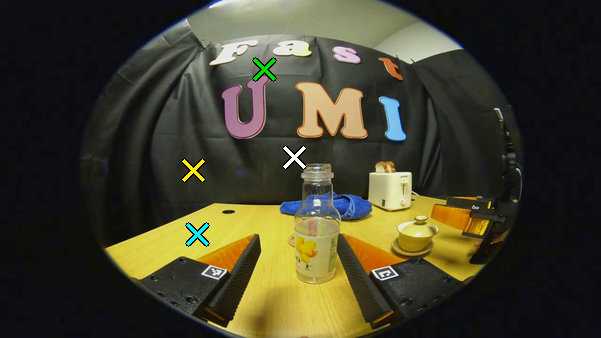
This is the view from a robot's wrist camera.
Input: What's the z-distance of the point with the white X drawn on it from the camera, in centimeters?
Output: It's roughly 65.6 cm from the lens.
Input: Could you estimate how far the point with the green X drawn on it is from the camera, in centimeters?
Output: Looks like 59.6 cm.
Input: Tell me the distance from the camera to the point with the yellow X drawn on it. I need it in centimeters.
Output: Its depth is about 61.0 cm.
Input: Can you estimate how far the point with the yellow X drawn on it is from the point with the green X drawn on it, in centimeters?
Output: About 68.8 cm.
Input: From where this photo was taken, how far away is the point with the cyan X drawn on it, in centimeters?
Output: Roughly 29.9 cm from the viewpoint.
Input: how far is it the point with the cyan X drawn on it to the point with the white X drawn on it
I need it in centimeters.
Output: 50.8 cm
